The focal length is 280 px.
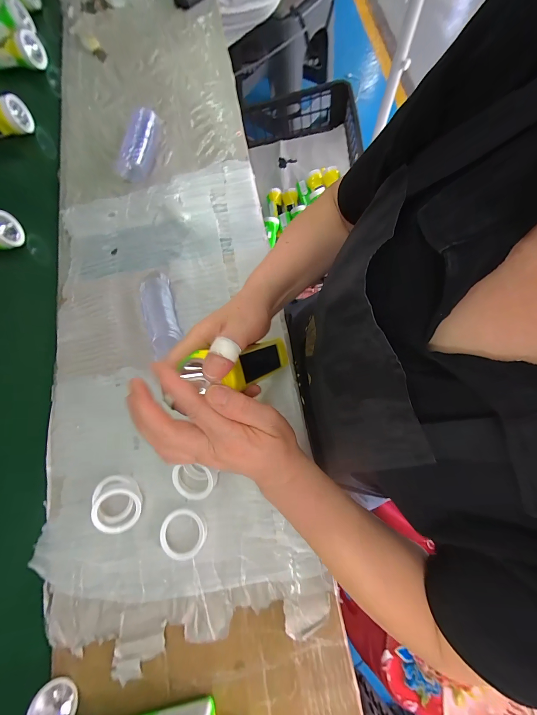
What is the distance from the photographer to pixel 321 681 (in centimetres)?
29.4

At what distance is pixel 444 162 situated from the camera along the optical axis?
17.8 centimetres

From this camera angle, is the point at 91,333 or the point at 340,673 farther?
the point at 91,333

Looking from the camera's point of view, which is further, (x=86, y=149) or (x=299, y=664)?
(x=86, y=149)

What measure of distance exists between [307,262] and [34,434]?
77.7cm

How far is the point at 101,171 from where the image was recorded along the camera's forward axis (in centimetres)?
44.3

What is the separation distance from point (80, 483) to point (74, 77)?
58.9 centimetres

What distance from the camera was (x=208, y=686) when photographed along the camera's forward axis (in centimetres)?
29.8

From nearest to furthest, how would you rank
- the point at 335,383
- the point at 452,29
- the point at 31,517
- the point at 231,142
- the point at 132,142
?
the point at 335,383
the point at 132,142
the point at 231,142
the point at 31,517
the point at 452,29

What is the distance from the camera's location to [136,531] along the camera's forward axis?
13.24 inches

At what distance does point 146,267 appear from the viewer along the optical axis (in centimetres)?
42.1

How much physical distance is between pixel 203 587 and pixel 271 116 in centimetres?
111.2

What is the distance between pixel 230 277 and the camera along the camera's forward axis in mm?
415

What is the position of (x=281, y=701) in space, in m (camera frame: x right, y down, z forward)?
(0.013, 0.362, 0.292)

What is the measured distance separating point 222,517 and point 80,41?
0.718 meters

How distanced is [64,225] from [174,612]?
54.2 cm

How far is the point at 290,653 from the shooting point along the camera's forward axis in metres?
0.303

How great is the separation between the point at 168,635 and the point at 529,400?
1.345ft

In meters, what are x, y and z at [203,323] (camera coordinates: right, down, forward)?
(-0.058, -0.031, 0.251)

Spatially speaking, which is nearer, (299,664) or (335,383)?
(335,383)

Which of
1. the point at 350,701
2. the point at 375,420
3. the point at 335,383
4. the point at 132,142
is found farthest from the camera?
the point at 132,142

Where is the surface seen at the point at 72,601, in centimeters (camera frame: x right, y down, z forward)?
(-22.2, 27.7, 31.6)

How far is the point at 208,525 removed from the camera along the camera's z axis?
1.108 ft
